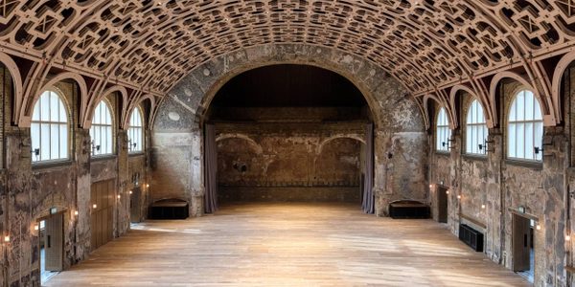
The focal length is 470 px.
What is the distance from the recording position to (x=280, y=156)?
3167 centimetres

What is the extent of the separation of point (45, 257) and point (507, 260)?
599 inches

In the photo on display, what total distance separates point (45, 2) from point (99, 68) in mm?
5916

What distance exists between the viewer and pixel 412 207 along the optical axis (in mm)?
24375

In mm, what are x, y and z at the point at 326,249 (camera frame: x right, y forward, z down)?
(1473, 18031, 4020)

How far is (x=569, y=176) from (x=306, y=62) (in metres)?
14.5

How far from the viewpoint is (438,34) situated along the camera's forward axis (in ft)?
53.1

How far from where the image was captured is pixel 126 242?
19.5 m

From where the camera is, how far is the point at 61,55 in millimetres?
13641

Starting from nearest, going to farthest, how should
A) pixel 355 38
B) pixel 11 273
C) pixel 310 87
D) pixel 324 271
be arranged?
pixel 11 273 → pixel 324 271 → pixel 355 38 → pixel 310 87

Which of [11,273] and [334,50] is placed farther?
[334,50]

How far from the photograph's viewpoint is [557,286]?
1245 centimetres

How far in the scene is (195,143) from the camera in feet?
82.5

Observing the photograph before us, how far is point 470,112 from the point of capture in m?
19.8

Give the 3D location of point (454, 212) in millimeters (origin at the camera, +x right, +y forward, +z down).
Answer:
(7328, 20812, 3045)

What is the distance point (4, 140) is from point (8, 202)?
1.63 metres

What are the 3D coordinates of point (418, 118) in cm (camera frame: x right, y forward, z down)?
(679, 2466, -132)

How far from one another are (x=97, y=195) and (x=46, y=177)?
4335 millimetres

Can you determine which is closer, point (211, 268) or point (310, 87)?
point (211, 268)

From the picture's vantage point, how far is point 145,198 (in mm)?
24297

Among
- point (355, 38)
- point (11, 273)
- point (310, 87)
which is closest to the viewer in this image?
point (11, 273)

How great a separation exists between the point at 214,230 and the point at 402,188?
1009cm

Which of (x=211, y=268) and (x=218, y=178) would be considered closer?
(x=211, y=268)
